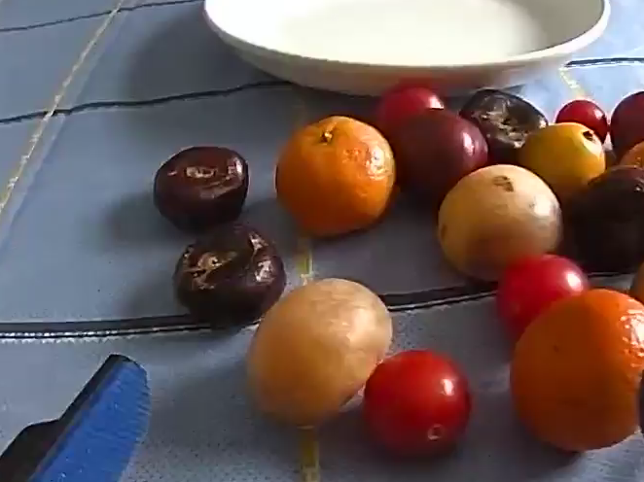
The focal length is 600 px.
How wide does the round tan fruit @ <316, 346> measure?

Looks like 33 millimetres.

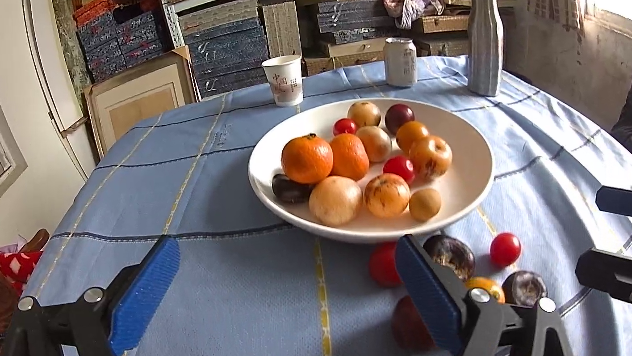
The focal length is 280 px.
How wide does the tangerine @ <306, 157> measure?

Looks like 43 millimetres.

